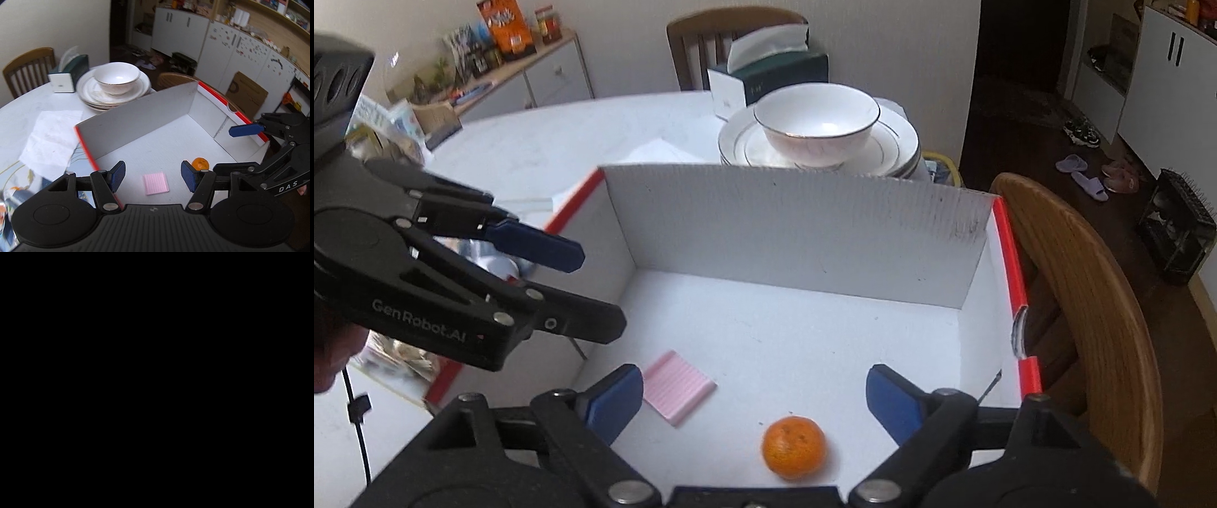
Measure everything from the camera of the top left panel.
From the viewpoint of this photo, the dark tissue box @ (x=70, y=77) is 35.4 cm away.
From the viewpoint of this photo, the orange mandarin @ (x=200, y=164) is 26.0 cm away.
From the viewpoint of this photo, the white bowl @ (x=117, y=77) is 36.0 cm away.
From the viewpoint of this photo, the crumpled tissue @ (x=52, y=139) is 27.8 cm away.
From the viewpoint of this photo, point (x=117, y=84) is 29.8 cm away.
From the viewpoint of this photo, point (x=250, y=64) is 125.4 cm away.
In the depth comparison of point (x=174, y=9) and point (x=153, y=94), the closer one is point (x=153, y=94).
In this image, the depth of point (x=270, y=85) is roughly 115.8 cm.
